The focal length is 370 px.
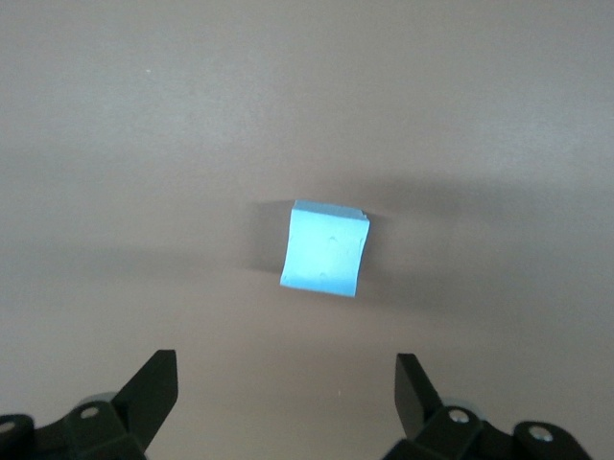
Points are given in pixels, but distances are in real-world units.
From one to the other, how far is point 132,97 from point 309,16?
0.539 feet

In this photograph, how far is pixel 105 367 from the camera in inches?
14.74

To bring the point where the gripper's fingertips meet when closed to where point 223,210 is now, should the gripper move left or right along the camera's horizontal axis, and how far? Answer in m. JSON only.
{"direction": "left", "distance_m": 0.069}

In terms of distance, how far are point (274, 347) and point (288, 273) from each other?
11.4 cm

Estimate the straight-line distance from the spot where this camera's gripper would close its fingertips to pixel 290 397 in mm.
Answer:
240

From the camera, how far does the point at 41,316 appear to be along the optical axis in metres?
0.363

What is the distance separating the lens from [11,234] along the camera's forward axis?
0.345 metres

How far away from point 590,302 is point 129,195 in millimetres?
445

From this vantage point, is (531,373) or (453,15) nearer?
(453,15)

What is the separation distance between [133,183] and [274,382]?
23.6 cm

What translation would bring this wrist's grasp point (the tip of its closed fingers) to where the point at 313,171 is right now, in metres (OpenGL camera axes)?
(0.013, 0.118, -0.166)

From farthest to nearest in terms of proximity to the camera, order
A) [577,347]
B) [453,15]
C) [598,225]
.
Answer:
[577,347]
[598,225]
[453,15]

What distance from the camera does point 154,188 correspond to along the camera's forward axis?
0.334 meters

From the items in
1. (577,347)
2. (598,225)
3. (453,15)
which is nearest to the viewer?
(453,15)

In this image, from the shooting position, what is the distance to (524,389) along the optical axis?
1.232 feet

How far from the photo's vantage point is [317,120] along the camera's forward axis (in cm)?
32.0

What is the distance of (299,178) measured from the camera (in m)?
0.332

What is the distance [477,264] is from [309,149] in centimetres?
19.0

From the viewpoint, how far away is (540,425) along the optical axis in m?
0.098

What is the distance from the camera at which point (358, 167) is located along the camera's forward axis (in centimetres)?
32.9

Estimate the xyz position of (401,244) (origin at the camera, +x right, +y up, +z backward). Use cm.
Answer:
(8.5, -1.0, -34.4)

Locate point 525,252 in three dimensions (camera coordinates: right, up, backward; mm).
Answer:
(201, -17, -344)

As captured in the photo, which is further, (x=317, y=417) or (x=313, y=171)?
(x=317, y=417)

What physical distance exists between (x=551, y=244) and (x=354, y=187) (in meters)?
0.192

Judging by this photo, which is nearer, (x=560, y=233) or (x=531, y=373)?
(x=560, y=233)

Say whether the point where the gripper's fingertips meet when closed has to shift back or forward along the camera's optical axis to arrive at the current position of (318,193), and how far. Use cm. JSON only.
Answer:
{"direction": "forward", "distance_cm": 17.0}

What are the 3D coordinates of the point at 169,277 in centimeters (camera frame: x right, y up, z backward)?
(-13.4, -4.1, -35.3)
